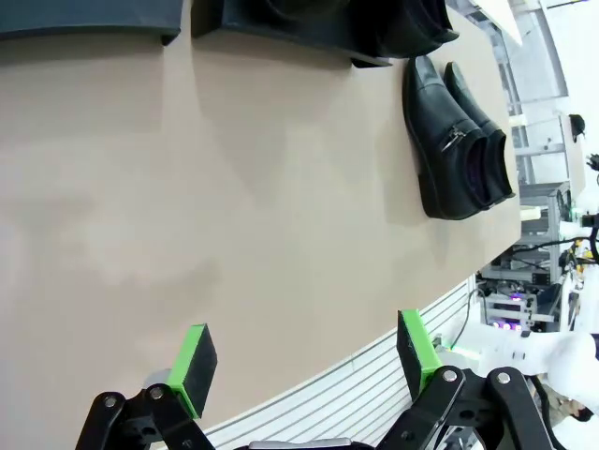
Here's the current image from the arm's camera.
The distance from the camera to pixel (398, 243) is 470 millimetres.
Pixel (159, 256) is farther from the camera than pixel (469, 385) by 203 millimetres.
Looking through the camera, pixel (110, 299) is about 267 millimetres away.
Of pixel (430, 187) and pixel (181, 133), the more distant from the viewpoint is pixel (430, 187).
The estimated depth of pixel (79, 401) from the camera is 243 millimetres.
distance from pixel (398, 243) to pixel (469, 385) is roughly 390 millimetres
